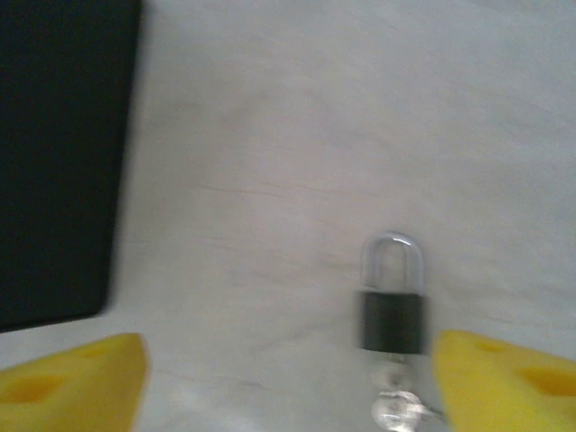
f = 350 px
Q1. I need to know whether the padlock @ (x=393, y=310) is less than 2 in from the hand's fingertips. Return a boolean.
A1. false

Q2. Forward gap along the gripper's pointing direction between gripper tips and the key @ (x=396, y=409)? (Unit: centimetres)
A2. 4.7 cm or so.

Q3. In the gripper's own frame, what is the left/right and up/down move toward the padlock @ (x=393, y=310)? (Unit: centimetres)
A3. Move 5.1 cm to the right and 4.2 cm down.

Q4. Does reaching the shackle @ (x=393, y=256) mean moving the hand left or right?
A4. Should be right.

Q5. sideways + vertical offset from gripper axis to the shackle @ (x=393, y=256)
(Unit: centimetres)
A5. To line the gripper up with the shackle @ (x=393, y=256) in its own frame, it should move 5.6 cm to the right and 2.8 cm down.

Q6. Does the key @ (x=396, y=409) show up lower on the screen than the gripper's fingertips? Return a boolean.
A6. True.

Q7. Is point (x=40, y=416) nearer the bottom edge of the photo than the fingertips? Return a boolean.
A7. True.

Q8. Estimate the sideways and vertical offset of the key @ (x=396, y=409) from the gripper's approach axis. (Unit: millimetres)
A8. In gripper coordinates, pointing the fingers straight at the key @ (x=396, y=409) calls for a shift of 55 mm to the right and 91 mm down.

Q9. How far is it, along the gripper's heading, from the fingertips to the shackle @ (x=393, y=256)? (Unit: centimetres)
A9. Around 9.0 cm to go.

